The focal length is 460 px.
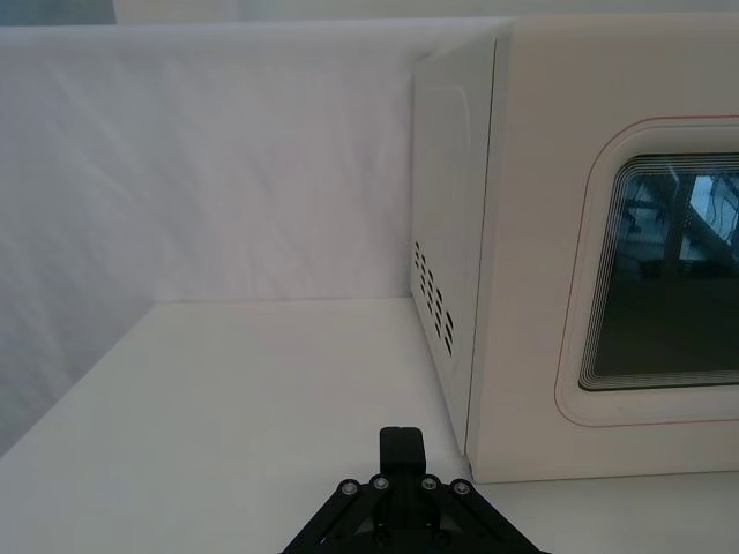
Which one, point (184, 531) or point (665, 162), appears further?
point (184, 531)

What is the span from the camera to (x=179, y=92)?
0.447m

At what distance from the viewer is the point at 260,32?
430 millimetres

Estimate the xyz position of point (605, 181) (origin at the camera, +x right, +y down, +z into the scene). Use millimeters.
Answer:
(95, -39, 187)

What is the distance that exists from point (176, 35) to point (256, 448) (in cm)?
38.0

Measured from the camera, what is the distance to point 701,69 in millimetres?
174

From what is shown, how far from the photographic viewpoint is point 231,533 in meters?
0.261

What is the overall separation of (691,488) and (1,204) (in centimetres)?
64.8

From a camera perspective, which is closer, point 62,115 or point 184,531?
point 184,531

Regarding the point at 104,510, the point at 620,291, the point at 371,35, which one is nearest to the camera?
the point at 620,291

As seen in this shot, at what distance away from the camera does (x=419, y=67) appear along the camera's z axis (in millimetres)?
421

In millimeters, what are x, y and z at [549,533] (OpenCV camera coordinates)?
(92, 136, 239)

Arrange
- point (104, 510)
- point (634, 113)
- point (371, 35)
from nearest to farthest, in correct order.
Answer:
point (634, 113) → point (104, 510) → point (371, 35)

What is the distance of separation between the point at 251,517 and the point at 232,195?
327 mm

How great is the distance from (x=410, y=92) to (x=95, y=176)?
337 millimetres

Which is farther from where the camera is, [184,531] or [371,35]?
[371,35]

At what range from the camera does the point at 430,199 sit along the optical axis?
0.375 meters

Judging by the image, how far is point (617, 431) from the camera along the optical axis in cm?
24.0

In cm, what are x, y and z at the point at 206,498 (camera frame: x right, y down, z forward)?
(-10.4, 13.8, 28.2)

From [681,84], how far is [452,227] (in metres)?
0.132

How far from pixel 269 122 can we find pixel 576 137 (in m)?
0.353

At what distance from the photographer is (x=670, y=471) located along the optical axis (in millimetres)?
260

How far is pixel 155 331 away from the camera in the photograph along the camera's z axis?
466 millimetres
